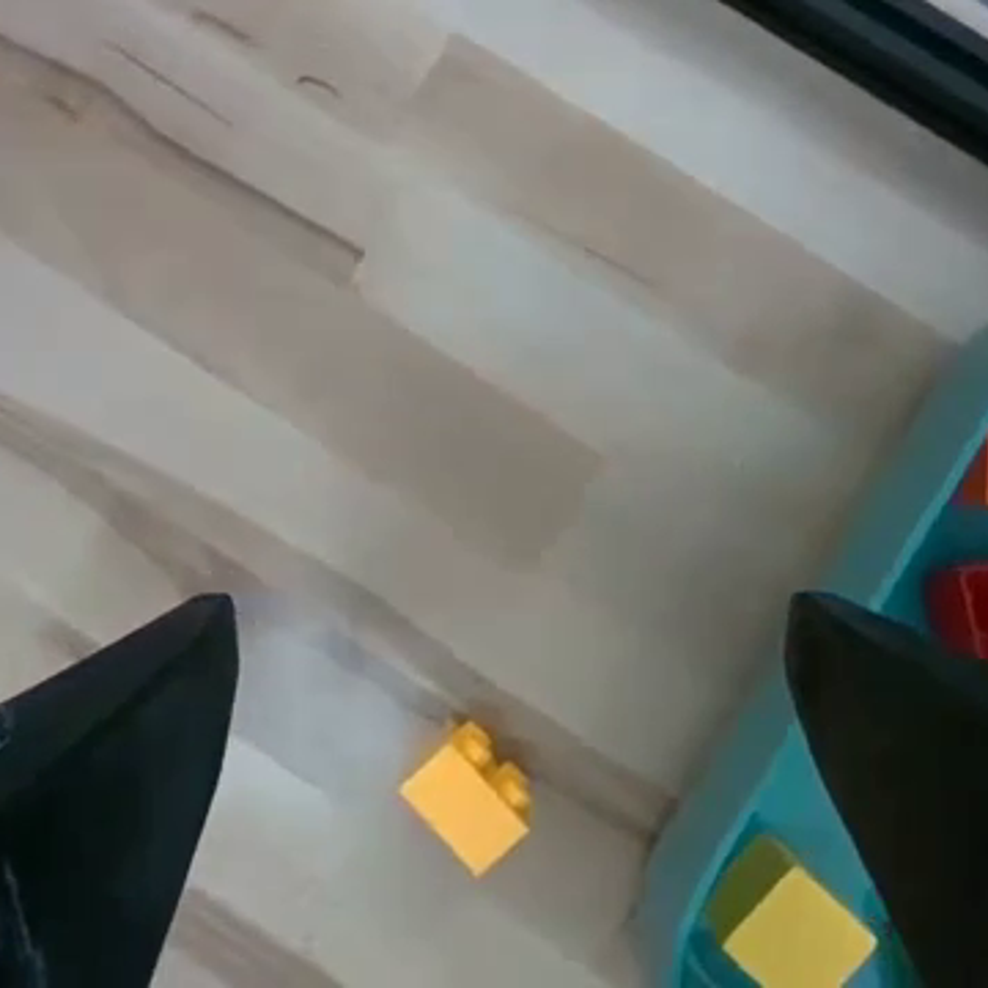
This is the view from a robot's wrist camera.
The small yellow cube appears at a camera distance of 24 centimeters.
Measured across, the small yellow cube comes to 3 centimeters.
